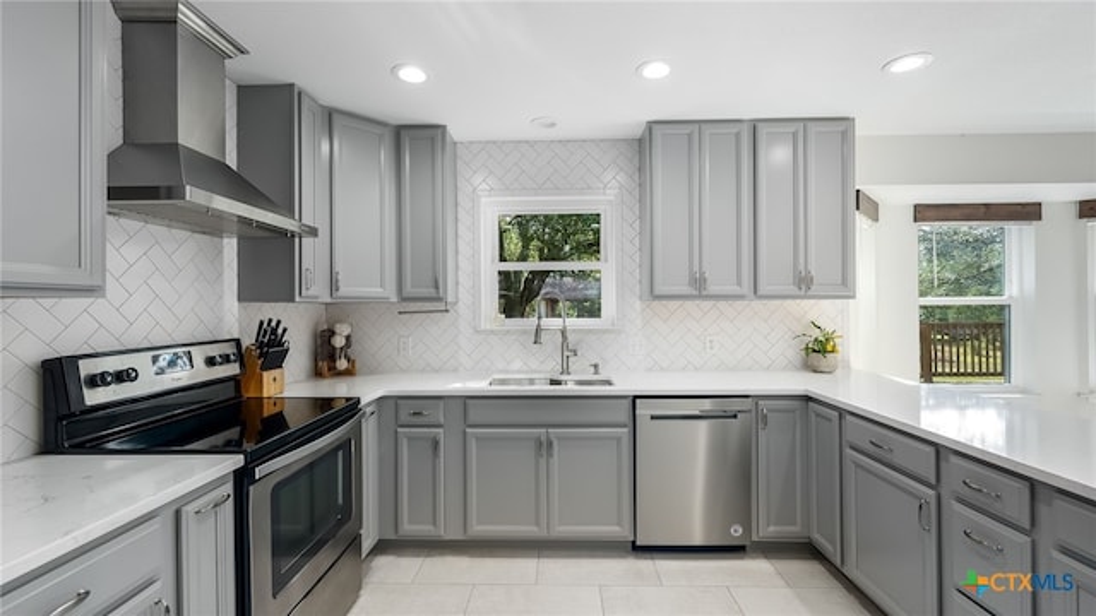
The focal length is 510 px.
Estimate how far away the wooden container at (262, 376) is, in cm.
239.6
